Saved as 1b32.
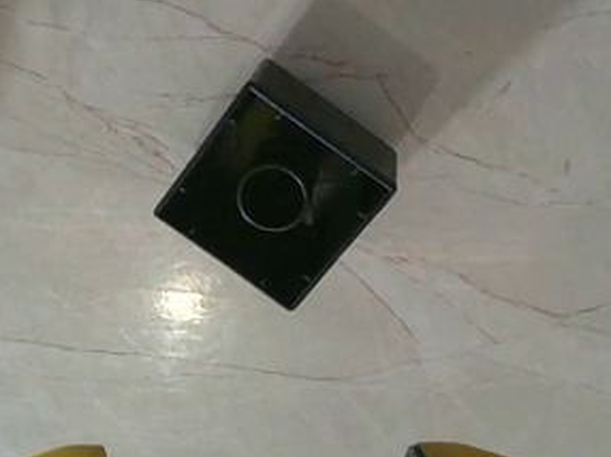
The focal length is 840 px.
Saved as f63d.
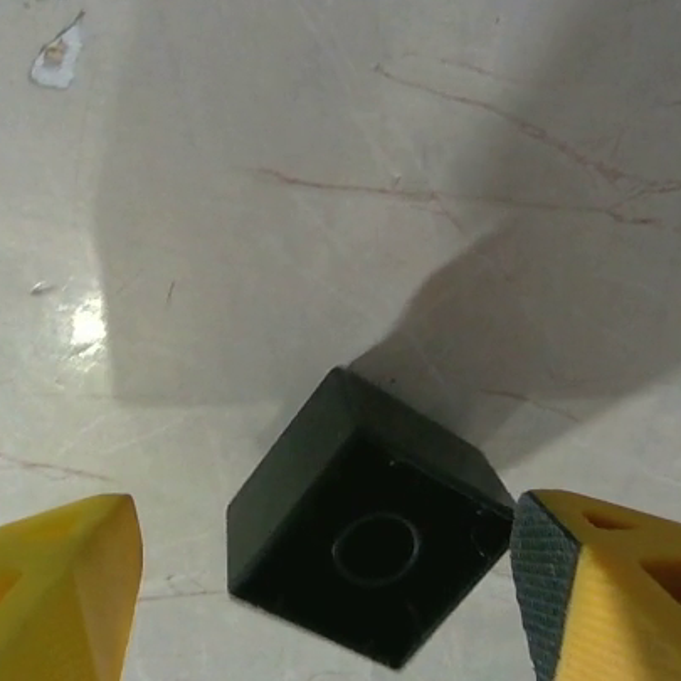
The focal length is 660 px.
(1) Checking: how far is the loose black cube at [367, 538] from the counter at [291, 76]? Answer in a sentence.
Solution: A straight line from the loose black cube at [367, 538] to the counter at [291, 76] would be 6.7 centimeters long.
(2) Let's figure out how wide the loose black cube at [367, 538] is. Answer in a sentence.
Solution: The breadth of the loose black cube at [367, 538] is about 3.8 centimeters.
